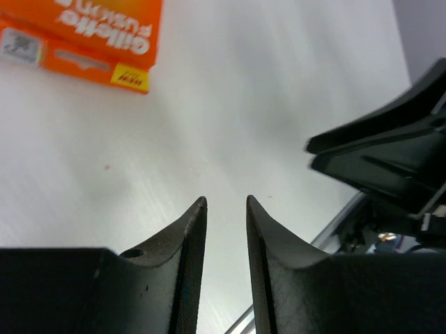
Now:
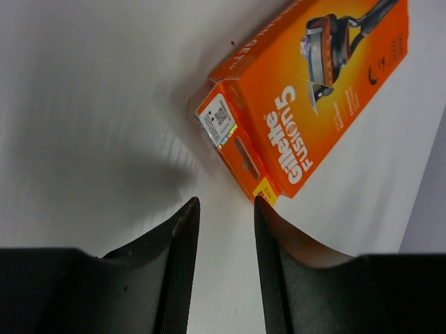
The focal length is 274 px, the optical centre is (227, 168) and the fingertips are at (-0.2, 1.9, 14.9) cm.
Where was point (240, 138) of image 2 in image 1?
[61, 49]
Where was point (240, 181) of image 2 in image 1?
[86, 79]
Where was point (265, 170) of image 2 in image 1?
[112, 58]
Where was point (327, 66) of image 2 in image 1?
out of view
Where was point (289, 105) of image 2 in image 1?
out of view
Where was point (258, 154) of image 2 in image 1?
[90, 51]
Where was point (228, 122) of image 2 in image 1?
[34, 44]
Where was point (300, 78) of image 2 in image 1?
out of view
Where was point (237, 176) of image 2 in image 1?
[79, 77]
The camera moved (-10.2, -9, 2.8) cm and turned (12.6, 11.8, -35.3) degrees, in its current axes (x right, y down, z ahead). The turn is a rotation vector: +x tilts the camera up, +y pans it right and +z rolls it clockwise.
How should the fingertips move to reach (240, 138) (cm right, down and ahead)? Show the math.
Same point in image 1: (61, 49)
Lens distortion: small
Corrected for the turn = (61, 49) rotated by (-12.6, -11.8, 35.3) degrees = (89, 14)
Parallax in x = 89 - 240 = -151 px
Pixels from centre = 89 - 227 = -138 px
Depth = (focal length · move right - pixels from centre · move ahead) / parallax = (274 · (-10.2) - (-138) · 2.8) / (-151) = (-2794.8 - (-386.4)) / (-151) = -2408.4 / (-151) = 15.9 cm
Right of the camera = (x - centre x) · depth / focal length = (240 - 227) · 15.9 / 274 = 0.8 cm
Down from the camera = (y - centre y) · depth / focal length = (138 - 168) · 15.9 / 274 = -1.7 cm
Offset = (right, down, depth) - fingertips = (0.8, -1.7, 15.9) - (-0.2, 1.9, 14.9) = (1.0, -3.6, 1.0) cm
If I closed now, would that point be between the fingertips? no
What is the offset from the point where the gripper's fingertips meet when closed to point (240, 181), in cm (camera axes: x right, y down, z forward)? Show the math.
Same point in image 1: (86, 79)
Lens distortion: small
Corrected for the turn = (86, 79) rotated by (-12.6, -11.8, 35.3) degrees = (90, 50)
Parallax in x = 90 - 240 = -150 px
Pixels from centre = 90 - 227 = -137 px
Depth = (focal length · move right - pixels from centre · move ahead) / parallax = (274 · (-10.2) - (-137) · 2.8) / (-150) = (-2794.8 - (-383.6)) / (-150) = -2411.2 / (-150) = 16.1 cm
Right of the camera = (x - centre x) · depth / focal length = (240 - 227) · 16.1 / 274 = 0.8 cm
Down from the camera = (y - centre y) · depth / focal length = (181 - 168) · 16.1 / 274 = 0.8 cm
Offset = (right, down, depth) - fingertips = (0.8, 0.8, 16.1) - (-0.2, 1.9, 14.9) = (1.0, -1.1, 1.2) cm
If I closed now, would that point be between the fingertips? no
